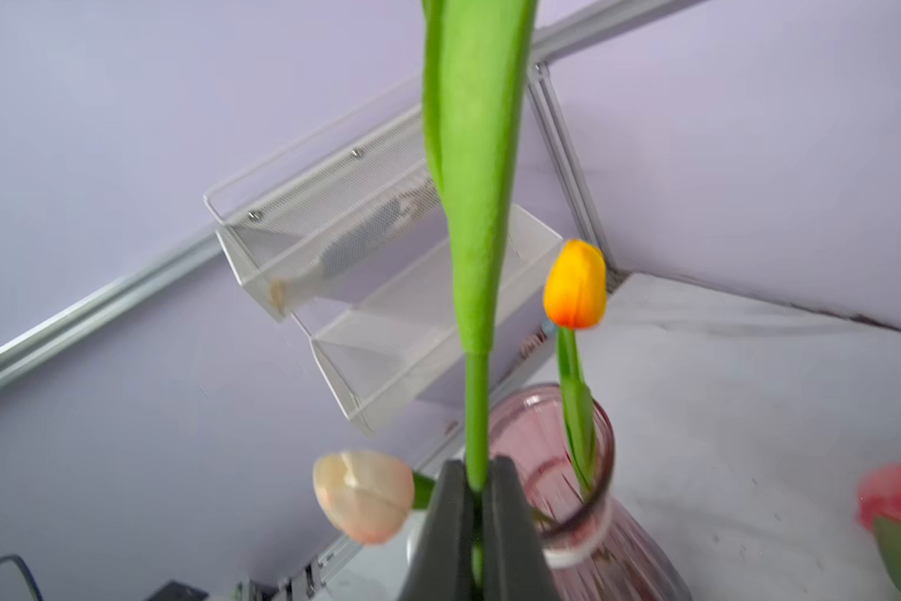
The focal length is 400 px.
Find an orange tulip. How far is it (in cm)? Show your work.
Location: (577, 280)
Edge pixels: (548, 278), (606, 291)
Size in the image = sqrt((606 - 548)^2 + (291 - 278)^2) = 59 px
Real size ≈ 3.0 cm
Depth = focal length * real size / size in the image = 400 * 3.0 / 59 = 20.3 cm
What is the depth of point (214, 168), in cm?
46.0
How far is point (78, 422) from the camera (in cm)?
43.7
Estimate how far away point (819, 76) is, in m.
0.354
